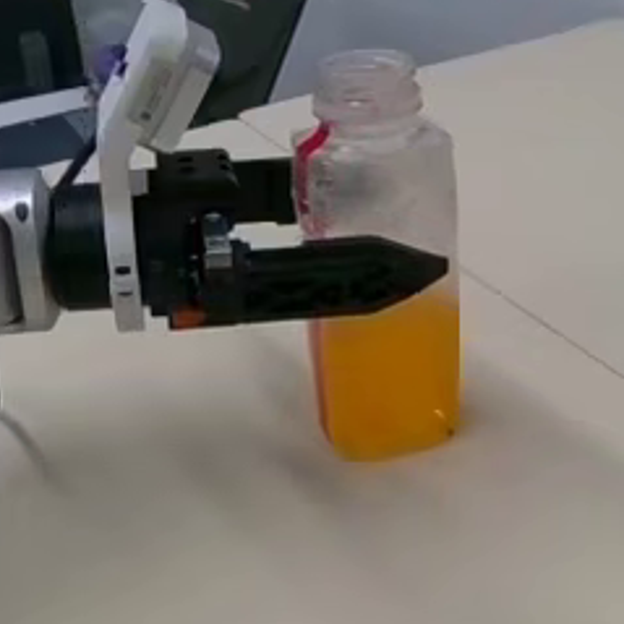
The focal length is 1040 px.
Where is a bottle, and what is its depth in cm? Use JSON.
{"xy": [374, 163], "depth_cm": 36.2}
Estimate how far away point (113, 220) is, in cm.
35.4
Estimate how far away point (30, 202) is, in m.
0.36
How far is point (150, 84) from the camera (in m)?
0.34
